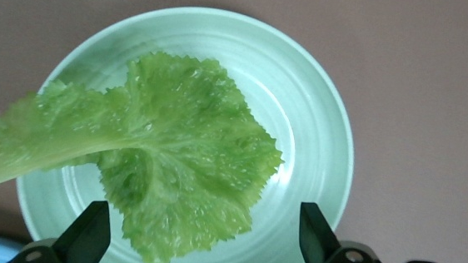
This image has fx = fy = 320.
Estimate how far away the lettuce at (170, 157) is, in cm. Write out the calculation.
True size ≈ 14.9 cm
Opposite edges: (19, 100), (260, 191)
Apparent size = √((260 - 19)² + (191 - 100)²) = 258 px
Distance = focal length · true size / apparent size = 320 · 14.9 / 258 = 18.5 cm
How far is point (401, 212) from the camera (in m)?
0.250
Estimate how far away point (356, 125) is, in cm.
23.0
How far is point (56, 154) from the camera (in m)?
0.161
